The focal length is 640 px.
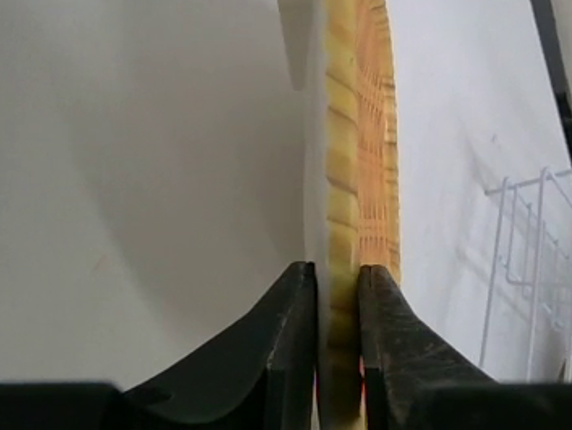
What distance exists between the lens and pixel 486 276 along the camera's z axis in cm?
44.6

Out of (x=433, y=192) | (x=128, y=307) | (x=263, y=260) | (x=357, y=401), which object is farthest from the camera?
(x=433, y=192)

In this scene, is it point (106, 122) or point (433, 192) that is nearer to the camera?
point (106, 122)

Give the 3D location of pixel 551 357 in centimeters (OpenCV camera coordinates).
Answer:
(22.9, 12.4, 52.6)

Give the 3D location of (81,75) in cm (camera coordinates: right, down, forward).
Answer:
(-7.0, -4.8, 22.8)

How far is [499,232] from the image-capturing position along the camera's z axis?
45.7cm

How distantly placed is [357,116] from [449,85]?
30.8cm

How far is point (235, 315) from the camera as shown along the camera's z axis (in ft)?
0.88

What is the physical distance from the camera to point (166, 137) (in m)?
0.25

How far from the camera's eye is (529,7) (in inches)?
21.57

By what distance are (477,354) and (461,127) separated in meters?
0.16

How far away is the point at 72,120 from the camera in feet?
0.73

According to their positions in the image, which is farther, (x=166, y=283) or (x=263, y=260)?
(x=263, y=260)

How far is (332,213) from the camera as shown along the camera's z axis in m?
0.13

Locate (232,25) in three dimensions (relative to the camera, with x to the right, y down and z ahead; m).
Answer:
(-0.023, -0.083, 0.282)

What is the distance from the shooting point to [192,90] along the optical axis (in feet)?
0.86

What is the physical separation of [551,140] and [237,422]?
1.896 ft

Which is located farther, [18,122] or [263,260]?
[263,260]

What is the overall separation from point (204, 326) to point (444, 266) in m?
0.20

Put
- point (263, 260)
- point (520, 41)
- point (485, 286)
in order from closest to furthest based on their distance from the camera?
point (263, 260) < point (485, 286) < point (520, 41)

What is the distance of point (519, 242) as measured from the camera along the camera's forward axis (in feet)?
1.62

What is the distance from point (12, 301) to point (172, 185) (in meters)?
0.07

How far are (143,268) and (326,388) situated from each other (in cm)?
12.8
